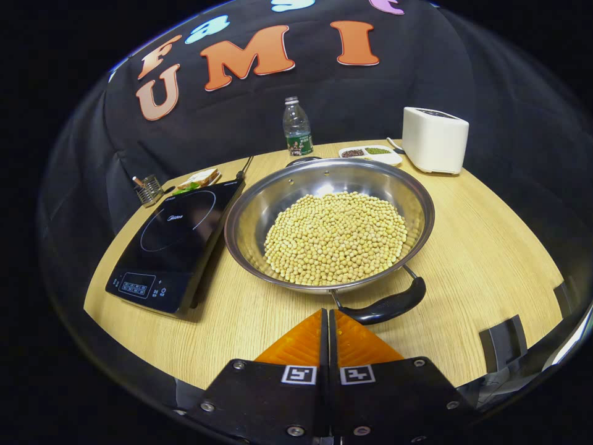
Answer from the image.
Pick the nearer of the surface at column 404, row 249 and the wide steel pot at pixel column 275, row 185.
the surface at column 404, row 249

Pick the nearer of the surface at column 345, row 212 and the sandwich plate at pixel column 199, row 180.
the surface at column 345, row 212

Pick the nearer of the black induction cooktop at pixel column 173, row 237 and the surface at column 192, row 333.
the surface at column 192, row 333

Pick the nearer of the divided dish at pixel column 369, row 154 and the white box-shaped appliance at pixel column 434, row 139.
the white box-shaped appliance

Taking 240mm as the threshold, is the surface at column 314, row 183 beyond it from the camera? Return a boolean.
true

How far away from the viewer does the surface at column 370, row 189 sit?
about 28.3cm

